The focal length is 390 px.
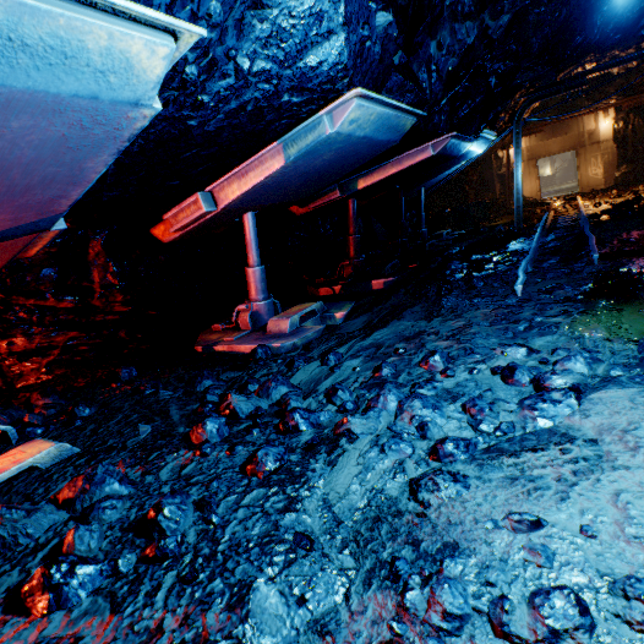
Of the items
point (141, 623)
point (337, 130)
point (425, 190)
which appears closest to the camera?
point (141, 623)

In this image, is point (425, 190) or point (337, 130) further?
point (425, 190)

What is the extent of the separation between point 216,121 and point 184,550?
2.79 metres

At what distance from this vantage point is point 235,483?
211 centimetres

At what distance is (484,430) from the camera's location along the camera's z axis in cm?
230

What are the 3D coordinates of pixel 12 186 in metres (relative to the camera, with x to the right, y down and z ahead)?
(-1.61, -0.71, 2.01)

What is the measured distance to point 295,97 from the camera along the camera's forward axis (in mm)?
3042

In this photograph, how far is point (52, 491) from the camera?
2254 mm

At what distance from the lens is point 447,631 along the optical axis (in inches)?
47.2

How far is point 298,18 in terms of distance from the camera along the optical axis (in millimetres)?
2438

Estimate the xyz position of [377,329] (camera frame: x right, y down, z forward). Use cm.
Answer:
(62, 8, 440)

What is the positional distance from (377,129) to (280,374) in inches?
102

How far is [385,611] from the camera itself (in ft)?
4.40

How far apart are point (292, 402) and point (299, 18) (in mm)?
2578

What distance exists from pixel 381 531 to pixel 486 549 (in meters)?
0.42

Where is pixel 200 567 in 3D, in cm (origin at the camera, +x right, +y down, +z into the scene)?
(-48, 97, 160)

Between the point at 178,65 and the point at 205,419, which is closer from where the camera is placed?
the point at 178,65

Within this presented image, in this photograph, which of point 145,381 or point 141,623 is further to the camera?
point 145,381

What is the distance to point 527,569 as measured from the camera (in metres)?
1.36

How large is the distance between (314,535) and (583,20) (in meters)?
10.8

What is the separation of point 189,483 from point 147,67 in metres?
2.04

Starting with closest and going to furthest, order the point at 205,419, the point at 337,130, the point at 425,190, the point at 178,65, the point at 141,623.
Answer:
the point at 141,623 < the point at 178,65 < the point at 205,419 < the point at 337,130 < the point at 425,190

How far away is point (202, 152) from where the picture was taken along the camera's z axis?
10.9ft
